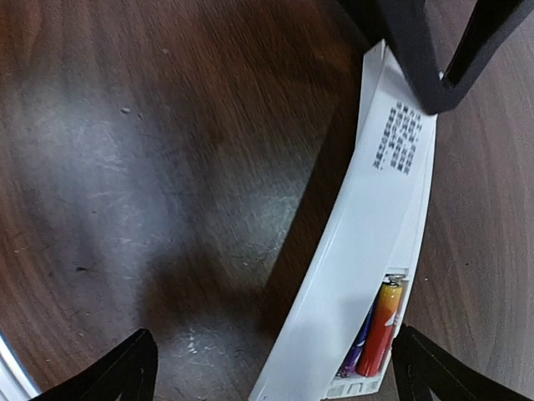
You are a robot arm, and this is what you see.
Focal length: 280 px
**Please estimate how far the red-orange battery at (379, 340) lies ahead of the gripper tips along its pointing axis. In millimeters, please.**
Around 7 mm.

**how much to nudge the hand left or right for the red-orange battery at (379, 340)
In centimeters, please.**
4.3 cm to the right.

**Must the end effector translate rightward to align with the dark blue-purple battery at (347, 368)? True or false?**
True.

